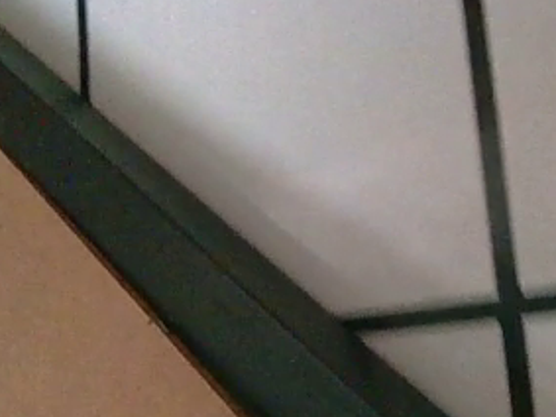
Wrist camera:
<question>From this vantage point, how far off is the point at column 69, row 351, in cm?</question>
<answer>17.0 cm from the camera.</answer>
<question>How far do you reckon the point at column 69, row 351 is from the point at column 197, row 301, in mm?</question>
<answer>It's about 46 mm.</answer>
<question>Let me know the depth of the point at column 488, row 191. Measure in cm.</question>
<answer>11.8 cm.</answer>
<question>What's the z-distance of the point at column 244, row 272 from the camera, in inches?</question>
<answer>Its depth is about 5.4 in.</answer>
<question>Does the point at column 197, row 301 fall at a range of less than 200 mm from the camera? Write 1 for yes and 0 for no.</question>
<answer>1</answer>
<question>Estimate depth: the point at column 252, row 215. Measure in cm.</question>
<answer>Its depth is about 14.9 cm.</answer>
